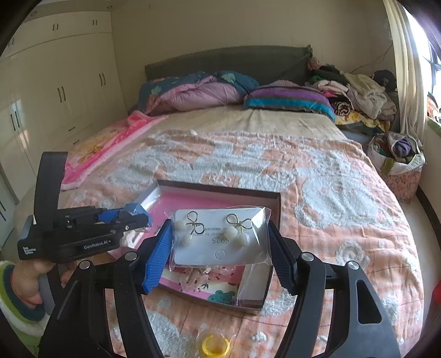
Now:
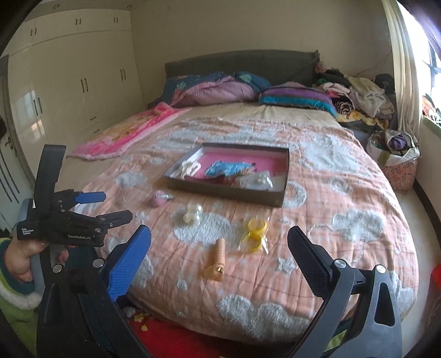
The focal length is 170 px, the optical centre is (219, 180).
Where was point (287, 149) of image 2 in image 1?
[278, 191]
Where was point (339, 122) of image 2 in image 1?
[338, 127]
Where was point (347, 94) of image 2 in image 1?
[345, 92]
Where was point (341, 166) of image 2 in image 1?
[355, 213]
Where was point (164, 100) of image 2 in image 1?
[140, 107]
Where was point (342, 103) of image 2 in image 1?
[340, 103]
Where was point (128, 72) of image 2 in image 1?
[107, 77]
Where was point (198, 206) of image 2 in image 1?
hidden
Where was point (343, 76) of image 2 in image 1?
[339, 73]
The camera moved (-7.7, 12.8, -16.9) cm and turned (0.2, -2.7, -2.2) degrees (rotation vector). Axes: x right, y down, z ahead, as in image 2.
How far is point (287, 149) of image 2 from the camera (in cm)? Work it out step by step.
In image 1: (278, 191)
Lens distortion: too large to triangulate
Estimated depth ≈ 48.3 cm
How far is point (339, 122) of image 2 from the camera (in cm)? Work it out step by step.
In image 1: (338, 127)
Lens distortion: too large to triangulate
Estimated depth ≈ 123.1 cm
